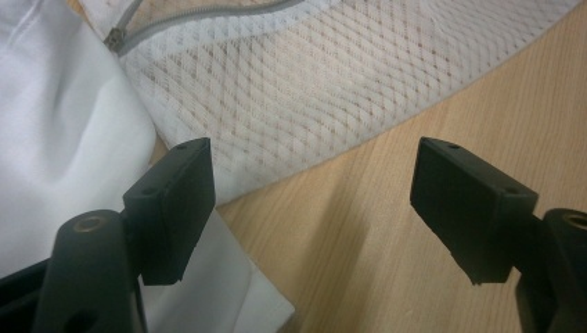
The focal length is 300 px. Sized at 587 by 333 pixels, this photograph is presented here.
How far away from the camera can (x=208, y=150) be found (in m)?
0.095

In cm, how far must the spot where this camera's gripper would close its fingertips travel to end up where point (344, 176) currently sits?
3.2

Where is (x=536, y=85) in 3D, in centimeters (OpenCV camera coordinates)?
(12.8, -4.3, 15.7)

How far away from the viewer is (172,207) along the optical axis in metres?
0.072

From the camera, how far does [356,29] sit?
0.155m

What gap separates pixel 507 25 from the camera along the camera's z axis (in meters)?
0.166

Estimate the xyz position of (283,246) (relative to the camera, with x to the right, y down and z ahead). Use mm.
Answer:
(-4, 32, 122)

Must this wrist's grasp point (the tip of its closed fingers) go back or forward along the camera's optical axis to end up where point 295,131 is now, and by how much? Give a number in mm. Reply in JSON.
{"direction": "forward", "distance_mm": 29}

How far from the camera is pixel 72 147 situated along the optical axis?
0.110 metres

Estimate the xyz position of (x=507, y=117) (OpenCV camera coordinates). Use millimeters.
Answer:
(108, -25, 150)

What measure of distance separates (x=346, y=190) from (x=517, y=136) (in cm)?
9.3

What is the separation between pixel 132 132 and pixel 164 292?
0.061m

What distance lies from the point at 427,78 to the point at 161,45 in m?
0.131

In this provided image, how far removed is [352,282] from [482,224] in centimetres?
6.3

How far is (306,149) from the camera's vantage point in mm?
135

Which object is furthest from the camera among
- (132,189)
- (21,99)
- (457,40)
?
(457,40)

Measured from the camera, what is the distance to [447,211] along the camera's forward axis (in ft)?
0.279

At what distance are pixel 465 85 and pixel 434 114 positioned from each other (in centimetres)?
2.6

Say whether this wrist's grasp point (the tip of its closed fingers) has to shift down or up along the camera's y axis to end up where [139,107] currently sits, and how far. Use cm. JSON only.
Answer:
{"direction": "up", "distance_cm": 1.9}

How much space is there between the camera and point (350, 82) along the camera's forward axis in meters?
0.146

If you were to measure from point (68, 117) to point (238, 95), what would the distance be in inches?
2.58

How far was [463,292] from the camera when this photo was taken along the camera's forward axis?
12.5 cm

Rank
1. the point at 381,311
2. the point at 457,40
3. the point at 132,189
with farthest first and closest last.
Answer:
1. the point at 457,40
2. the point at 381,311
3. the point at 132,189

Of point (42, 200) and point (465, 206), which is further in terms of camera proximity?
point (42, 200)

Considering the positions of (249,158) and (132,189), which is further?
(249,158)

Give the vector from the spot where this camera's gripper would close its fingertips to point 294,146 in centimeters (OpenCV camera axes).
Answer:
(-0.4, -0.4, 2.7)

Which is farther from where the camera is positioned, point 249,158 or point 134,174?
point 249,158
